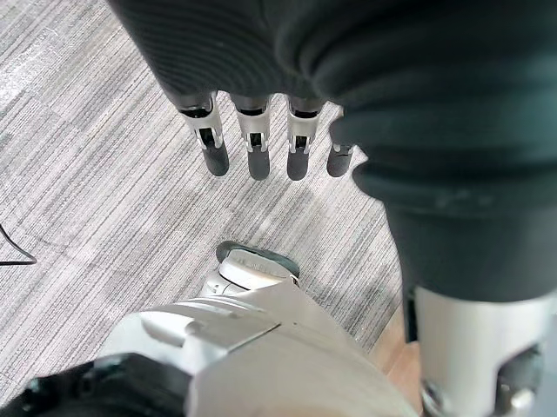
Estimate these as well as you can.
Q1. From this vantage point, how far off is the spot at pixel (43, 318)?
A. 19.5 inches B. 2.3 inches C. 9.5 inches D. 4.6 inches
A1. A. 19.5 inches

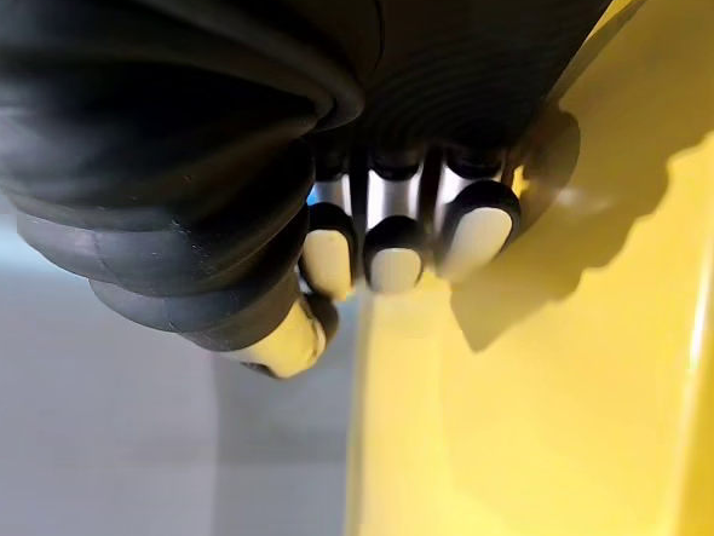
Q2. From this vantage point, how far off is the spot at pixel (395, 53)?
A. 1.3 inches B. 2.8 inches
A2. B. 2.8 inches

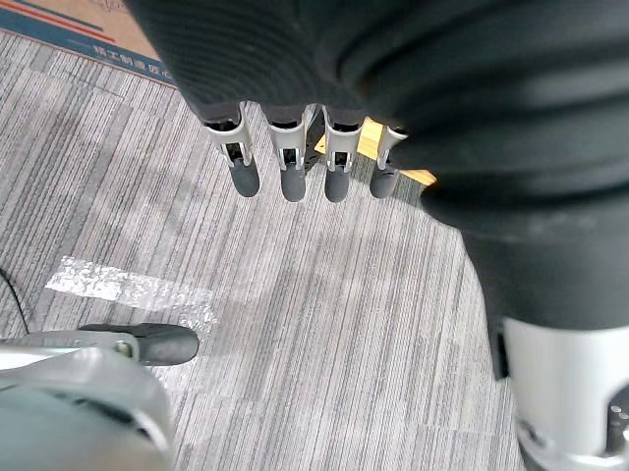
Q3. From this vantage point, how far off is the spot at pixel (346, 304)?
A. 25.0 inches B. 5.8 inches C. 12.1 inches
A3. A. 25.0 inches

